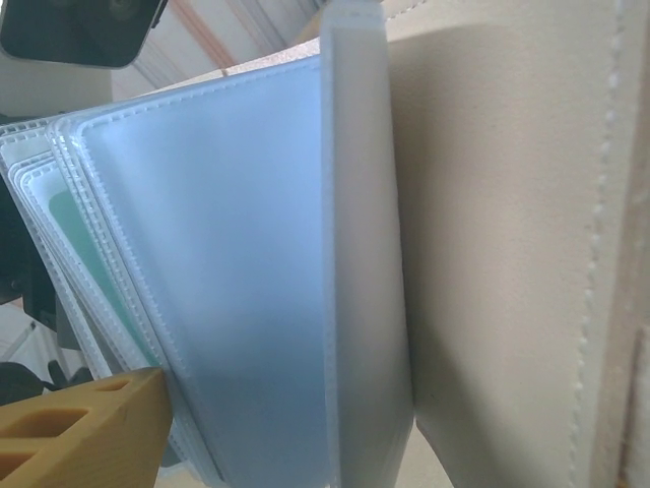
> Which is further into the scene, the greenish card at pixel (81, 243) or point (274, 52)?
Point (274, 52)
> If you stretched a string from point (152, 329) straight to point (137, 172), how long would it be in cm?
About 3.4 cm
> What's the depth of point (364, 264) in this frame in cm?
About 7.1 cm
> 3.7 cm: is point (251, 106) farther than that from the camera?
Yes
> Find the distance between point (166, 344) and the camera. Answer in cm.
About 8.7 cm
